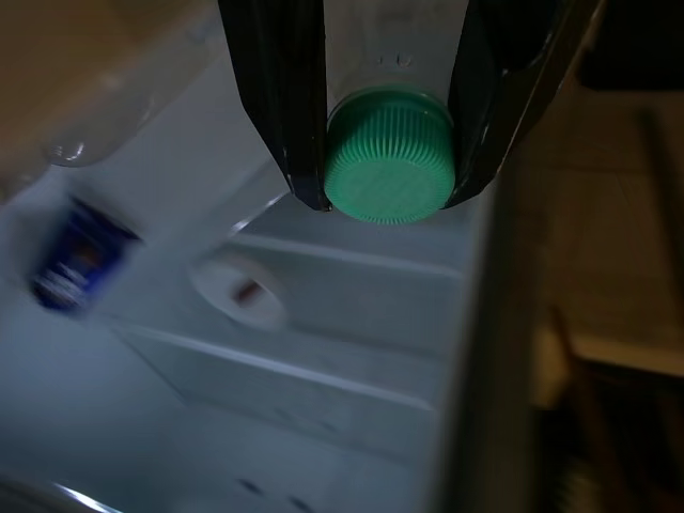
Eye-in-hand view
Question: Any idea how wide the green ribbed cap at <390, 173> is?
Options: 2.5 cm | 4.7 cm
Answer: 2.5 cm

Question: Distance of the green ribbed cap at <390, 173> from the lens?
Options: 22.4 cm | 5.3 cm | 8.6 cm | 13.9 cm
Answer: 8.6 cm

